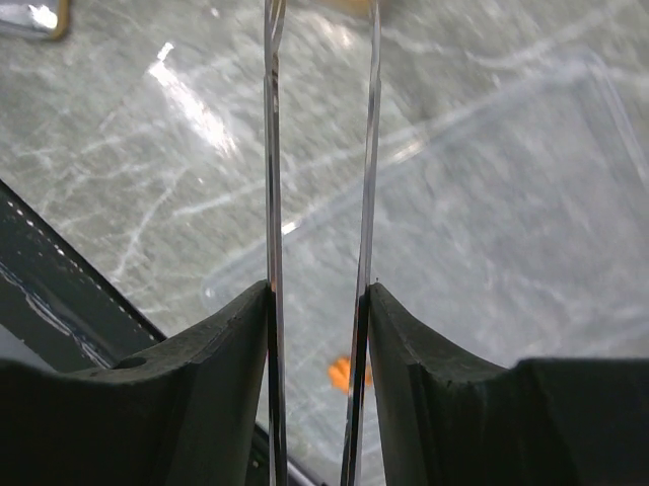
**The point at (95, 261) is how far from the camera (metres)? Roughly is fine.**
0.39 m

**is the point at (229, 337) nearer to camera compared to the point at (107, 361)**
Yes

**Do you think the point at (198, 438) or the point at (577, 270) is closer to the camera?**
The point at (198, 438)

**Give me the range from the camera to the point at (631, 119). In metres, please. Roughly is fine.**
0.31 m

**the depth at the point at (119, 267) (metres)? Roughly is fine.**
0.39 m

